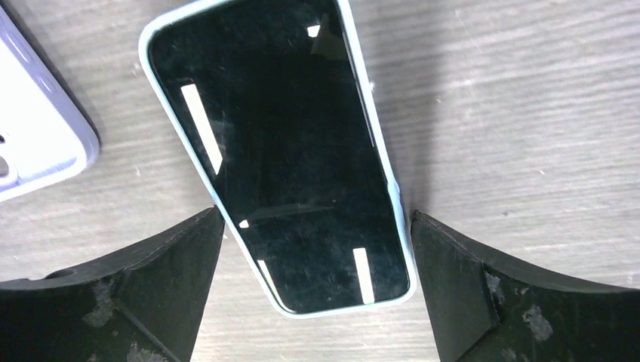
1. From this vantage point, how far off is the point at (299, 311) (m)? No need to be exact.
roughly 0.18 m
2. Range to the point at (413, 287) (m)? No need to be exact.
roughly 0.16 m
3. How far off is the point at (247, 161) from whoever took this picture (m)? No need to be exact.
roughly 0.14 m
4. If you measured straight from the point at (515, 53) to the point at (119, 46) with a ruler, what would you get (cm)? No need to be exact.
roughly 15 cm
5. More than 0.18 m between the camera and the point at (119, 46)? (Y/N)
N
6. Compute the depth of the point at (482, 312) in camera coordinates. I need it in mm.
roughly 85 mm
